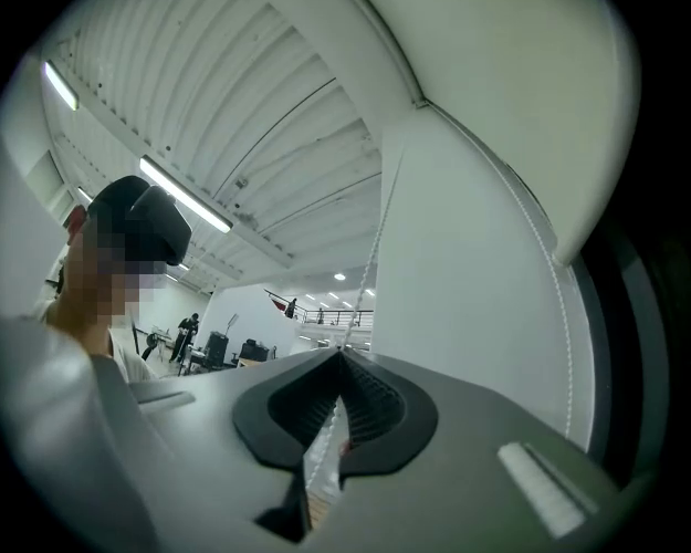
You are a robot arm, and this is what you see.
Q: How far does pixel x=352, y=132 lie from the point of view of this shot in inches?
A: Estimated at 34.2 inches.
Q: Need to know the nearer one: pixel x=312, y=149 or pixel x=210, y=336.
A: Pixel x=312, y=149 is closer to the camera.
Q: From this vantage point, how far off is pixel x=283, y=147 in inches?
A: Close to 39.5 inches.
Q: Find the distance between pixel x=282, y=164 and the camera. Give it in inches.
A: Depth: 44.8 inches.
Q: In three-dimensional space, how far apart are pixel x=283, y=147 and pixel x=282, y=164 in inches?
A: It's about 5.9 inches.
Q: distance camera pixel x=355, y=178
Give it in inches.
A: Looks like 46.9 inches.
